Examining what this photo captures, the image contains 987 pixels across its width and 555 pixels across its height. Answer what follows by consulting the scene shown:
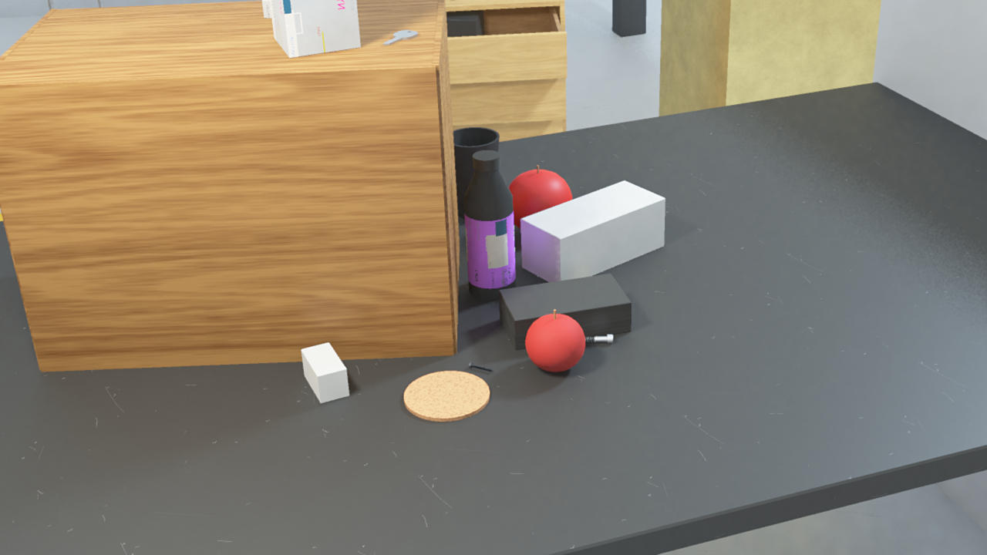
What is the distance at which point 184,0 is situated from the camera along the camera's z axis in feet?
15.829

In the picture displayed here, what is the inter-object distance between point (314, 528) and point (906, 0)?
1.307 metres

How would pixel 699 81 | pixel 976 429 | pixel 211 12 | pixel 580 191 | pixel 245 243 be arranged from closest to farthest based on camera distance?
pixel 976 429
pixel 245 243
pixel 211 12
pixel 580 191
pixel 699 81

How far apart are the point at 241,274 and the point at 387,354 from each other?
0.570 feet

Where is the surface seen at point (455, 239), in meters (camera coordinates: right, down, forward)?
(-0.043, -0.043, 1.427)

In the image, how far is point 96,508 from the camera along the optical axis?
44.16 inches

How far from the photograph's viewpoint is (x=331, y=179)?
1.234m

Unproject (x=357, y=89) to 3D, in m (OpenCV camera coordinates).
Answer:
(-0.129, -0.178, 1.191)

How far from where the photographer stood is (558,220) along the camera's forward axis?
1.461 meters

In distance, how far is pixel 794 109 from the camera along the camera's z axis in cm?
193.3

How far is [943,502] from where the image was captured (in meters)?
2.030

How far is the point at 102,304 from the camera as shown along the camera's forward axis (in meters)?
1.296

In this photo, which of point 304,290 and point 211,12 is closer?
point 304,290

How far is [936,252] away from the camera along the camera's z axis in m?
1.494

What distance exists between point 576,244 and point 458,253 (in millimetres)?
154

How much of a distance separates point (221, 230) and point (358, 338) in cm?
18.2

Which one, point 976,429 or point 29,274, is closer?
point 976,429
